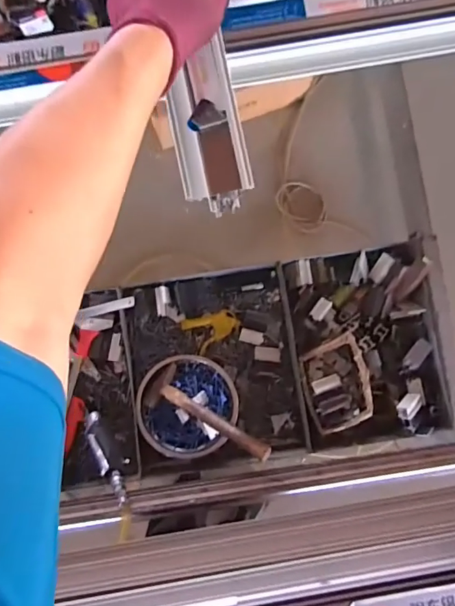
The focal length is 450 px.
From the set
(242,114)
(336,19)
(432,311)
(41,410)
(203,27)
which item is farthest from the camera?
(242,114)

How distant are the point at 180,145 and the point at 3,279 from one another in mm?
288

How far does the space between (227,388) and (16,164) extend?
0.75 m

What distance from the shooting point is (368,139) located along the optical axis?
114.3 cm

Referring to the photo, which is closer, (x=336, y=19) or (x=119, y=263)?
(x=336, y=19)

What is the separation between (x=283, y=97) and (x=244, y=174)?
1179 millimetres

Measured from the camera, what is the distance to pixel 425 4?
1.673ft

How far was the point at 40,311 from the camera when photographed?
0.25 m

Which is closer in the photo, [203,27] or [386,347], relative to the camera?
[203,27]

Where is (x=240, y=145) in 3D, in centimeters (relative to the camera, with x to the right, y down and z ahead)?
(1.3, -16.1, 47.6)

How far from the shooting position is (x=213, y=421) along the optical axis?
83.6cm

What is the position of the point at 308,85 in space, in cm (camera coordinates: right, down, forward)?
(26.2, -70.7, 153.5)

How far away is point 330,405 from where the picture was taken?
0.93m

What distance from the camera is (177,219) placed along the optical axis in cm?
150.9

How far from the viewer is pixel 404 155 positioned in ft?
3.24

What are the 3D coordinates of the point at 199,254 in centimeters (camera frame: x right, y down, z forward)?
(-9.6, -16.3, 154.8)

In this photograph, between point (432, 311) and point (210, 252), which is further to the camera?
point (210, 252)

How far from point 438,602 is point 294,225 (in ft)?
4.05

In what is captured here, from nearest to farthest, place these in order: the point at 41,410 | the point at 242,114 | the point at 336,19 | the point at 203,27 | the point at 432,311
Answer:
the point at 41,410
the point at 203,27
the point at 336,19
the point at 432,311
the point at 242,114

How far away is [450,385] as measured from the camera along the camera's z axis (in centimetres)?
93.7

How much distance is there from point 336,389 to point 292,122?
1017 mm

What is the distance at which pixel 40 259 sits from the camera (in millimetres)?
254

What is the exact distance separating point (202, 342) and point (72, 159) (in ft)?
2.46
